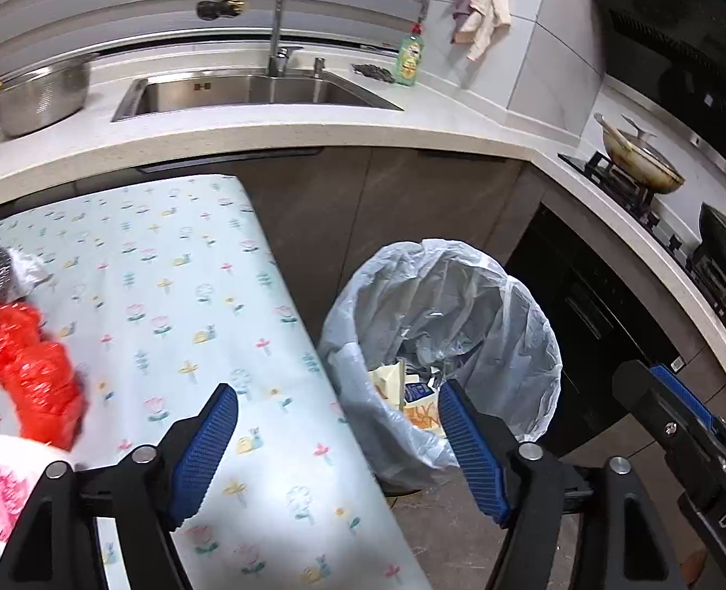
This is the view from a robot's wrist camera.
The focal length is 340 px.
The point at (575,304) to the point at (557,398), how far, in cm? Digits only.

63.7

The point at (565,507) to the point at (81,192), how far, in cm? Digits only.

58.1

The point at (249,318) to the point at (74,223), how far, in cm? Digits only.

29.1

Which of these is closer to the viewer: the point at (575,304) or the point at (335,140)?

point at (335,140)

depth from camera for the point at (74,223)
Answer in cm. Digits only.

30.1

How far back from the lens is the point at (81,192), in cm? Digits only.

34.8

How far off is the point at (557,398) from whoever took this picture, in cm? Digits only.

28.8

